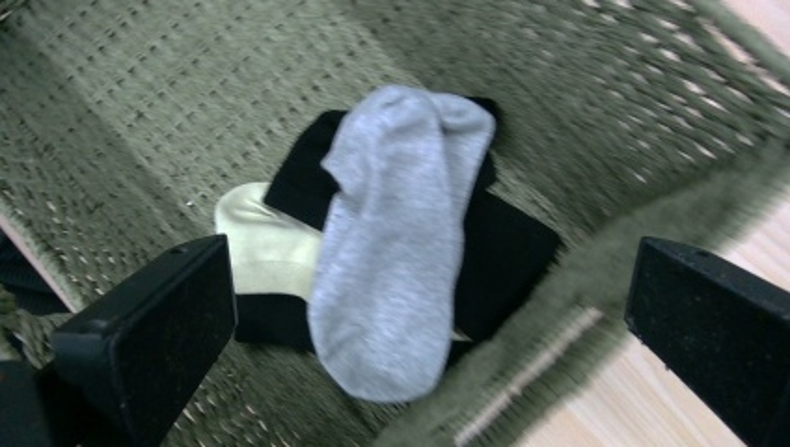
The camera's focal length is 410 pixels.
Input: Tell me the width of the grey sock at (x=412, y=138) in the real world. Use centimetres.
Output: 7.3 cm
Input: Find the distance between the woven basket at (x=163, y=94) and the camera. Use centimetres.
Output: 26.9 cm
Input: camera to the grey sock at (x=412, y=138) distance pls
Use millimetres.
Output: 199 mm
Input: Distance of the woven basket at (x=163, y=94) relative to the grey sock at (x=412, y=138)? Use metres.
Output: 0.183 m
